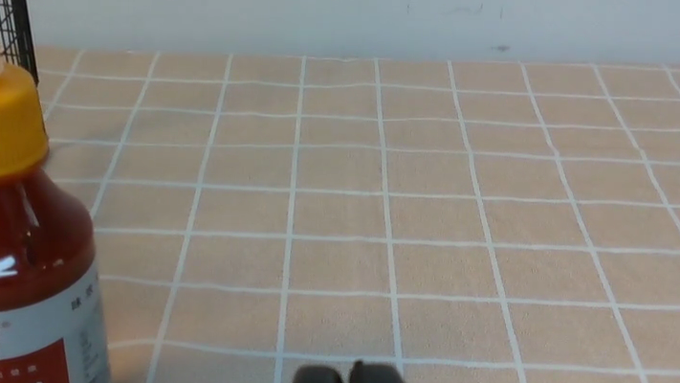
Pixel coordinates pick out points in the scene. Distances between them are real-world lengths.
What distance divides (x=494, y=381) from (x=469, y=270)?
0.071 meters

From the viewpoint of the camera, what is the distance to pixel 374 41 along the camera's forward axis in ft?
2.006

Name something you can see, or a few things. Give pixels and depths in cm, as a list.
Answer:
- red-sauce bottle (8, 305): 24.5 cm

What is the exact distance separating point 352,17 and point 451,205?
0.647 ft

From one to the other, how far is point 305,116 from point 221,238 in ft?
0.422

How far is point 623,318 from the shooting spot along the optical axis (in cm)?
39.1

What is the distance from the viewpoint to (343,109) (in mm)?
537

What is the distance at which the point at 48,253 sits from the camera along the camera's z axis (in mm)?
249

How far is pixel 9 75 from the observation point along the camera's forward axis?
242 millimetres

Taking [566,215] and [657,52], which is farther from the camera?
[657,52]

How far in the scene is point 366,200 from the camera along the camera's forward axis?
45.8 cm

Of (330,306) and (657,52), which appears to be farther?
(657,52)

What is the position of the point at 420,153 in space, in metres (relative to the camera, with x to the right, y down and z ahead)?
(0.046, -0.022, 0.499)

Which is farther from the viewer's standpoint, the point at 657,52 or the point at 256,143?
the point at 657,52

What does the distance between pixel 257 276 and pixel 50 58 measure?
0.876ft

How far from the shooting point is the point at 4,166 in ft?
0.772

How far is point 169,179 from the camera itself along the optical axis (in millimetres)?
466

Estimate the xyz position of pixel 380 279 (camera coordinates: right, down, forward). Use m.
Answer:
(0.019, 0.041, 0.406)
